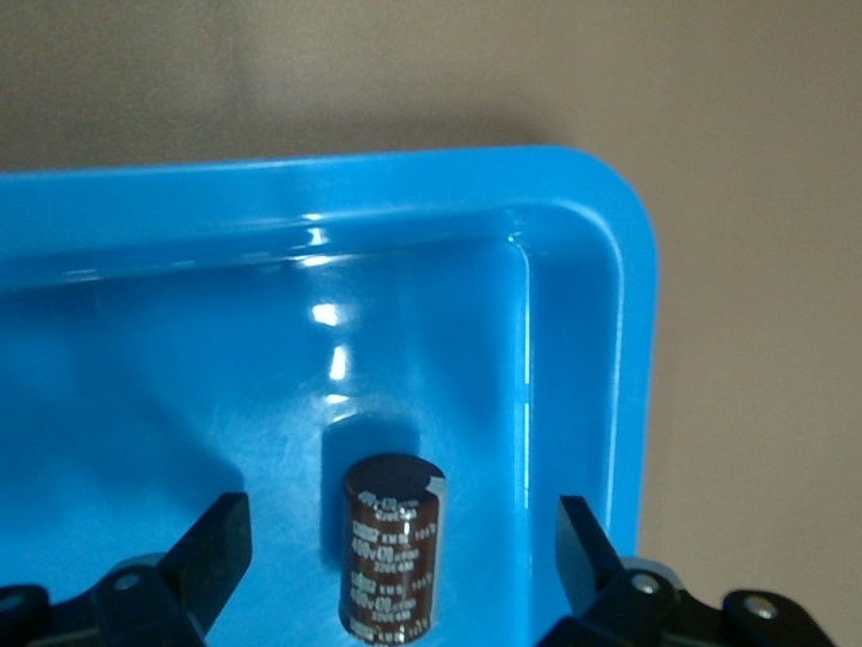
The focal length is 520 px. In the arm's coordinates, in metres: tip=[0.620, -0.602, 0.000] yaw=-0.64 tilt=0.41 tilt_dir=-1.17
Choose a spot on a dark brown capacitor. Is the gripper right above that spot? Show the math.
Dark brown capacitor: pixel (396, 491)
Spot straight below the gripper: (402, 526)
Gap right in the picture: about -0.005 m
Gap up in the picture: about 0.024 m
Picture right, in the arm's axes = (cos(yaw), sin(yaw)) = (cos(-0.64), sin(-0.64)) = (0.802, -0.597)
Picture up, in the arm's axes = (-sin(yaw), cos(yaw)) = (0.597, 0.802)
Move = gap right * picture right + gap up * picture up = -0.005 * (0.802, -0.597) + 0.024 * (0.597, 0.802) = (0.010, 0.022) m
New position = tip + move = (0.620, -0.602) + (0.010, 0.022) = (0.630, -0.580) m
Length of the move = sqrt(0.010^2 + 0.022^2) = 0.024 m
Lined up (within 0.02 m)? 0.024 >= 0.02, so no
